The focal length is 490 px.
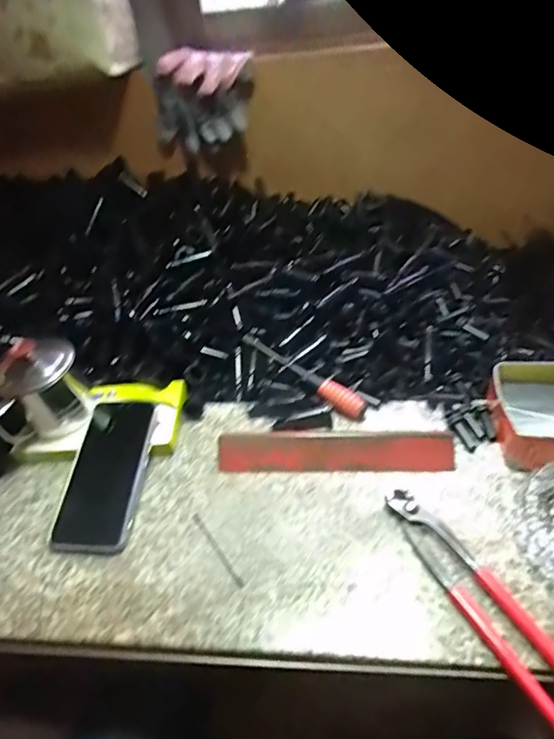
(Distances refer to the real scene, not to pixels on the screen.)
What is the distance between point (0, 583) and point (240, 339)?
0.34 m

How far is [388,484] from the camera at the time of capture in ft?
1.53

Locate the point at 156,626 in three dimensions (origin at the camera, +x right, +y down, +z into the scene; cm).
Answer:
(-9.8, 20.8, 39.3)

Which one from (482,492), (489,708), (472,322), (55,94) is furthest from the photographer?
(489,708)

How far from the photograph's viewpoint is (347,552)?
1.381 ft

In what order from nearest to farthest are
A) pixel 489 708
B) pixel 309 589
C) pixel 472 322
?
1. pixel 309 589
2. pixel 472 322
3. pixel 489 708

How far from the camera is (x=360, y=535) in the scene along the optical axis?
1.413 feet

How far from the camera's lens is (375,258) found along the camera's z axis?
618 mm

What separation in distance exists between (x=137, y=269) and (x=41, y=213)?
0.22 meters

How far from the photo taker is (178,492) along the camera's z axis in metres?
0.49

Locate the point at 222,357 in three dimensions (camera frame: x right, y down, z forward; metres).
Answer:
(-0.068, -0.015, 0.613)

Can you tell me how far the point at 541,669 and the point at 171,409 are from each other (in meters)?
0.40

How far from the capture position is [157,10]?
2.108 feet

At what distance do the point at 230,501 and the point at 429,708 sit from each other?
2.923 feet

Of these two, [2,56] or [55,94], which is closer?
[2,56]

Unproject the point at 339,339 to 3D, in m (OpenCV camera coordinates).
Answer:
(0.074, -0.036, 0.578)

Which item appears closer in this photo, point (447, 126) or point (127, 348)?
point (127, 348)

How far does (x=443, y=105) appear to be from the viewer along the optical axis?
2.307 ft

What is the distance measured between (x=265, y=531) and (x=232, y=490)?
5.8cm

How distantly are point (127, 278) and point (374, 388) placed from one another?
350 millimetres

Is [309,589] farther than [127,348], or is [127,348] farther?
[127,348]

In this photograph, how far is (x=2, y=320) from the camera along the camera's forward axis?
0.63m

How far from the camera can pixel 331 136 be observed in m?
0.71
